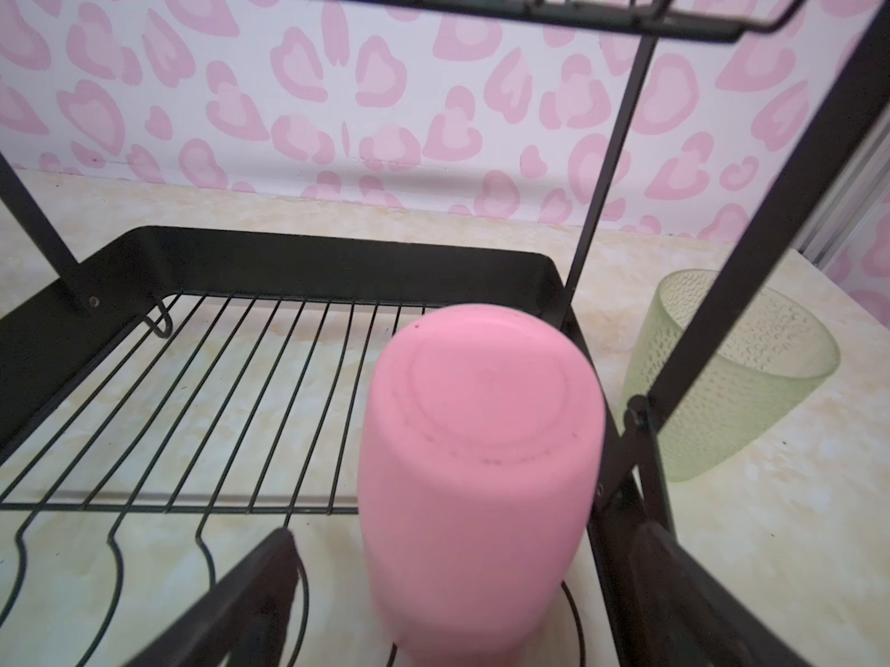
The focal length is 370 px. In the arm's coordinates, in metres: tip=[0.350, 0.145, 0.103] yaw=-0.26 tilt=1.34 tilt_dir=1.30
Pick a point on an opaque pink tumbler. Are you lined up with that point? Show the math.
Opaque pink tumbler: pixel (485, 413)
Where the gripper would land, going straight down: (457, 548)
Gap right in the image: about 0.004 m
Gap up in the image: about 0.015 m
Image right, in the arm's axes = (cos(yaw), sin(yaw)) = (cos(-0.26), sin(-0.26)) = (0.966, -0.257)
Image up, in the arm's axes = (-sin(yaw), cos(yaw)) = (0.257, 0.966)
Move = gap right * image right + gap up * image up = 0.004 * (0.966, -0.257) + 0.015 * (0.257, 0.966) = (0.008, 0.013) m
Goal = tip + move = (0.350, 0.145) + (0.008, 0.013) = (0.358, 0.158) m
Length of the move = sqrt(0.008^2 + 0.013^2) = 0.015 m
Lined up (within 0.02 m)? 0.015 < 0.02, so yes
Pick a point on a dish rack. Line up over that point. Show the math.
Dish rack: pixel (122, 339)
Where the gripper would land, going straight down: (457, 548)
Gap right in the image: about -0.209 m
Gap up in the image: about 0.141 m
Image right, in the arm's axes = (cos(yaw), sin(yaw)) = (cos(-0.26), sin(-0.26)) = (0.966, -0.257)
Image up, in the arm's axes = (-sin(yaw), cos(yaw)) = (0.257, 0.966)
Move = gap right * image right + gap up * image up = -0.209 * (0.966, -0.257) + 0.141 * (0.257, 0.966) = (-0.166, 0.190) m
Goal = tip + move = (0.350, 0.145) + (-0.166, 0.190) = (0.184, 0.335) m
Length of the move = sqrt((-0.166)^2 + 0.190^2) = 0.252 m
Lined up before moving (within 0.02 m)? 0.252 >= 0.02, so no
